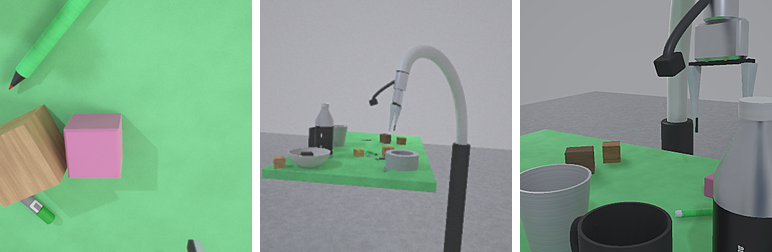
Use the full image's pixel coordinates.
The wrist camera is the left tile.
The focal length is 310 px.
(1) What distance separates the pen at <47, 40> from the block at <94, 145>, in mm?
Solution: ~67 mm
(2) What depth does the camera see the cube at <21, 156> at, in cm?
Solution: ~17.5 cm
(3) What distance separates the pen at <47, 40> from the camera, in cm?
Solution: ~18.3 cm
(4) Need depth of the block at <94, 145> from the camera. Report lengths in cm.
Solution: ~18.0 cm
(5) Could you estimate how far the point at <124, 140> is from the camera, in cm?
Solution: ~21.3 cm
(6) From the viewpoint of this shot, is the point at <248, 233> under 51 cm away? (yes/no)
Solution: yes
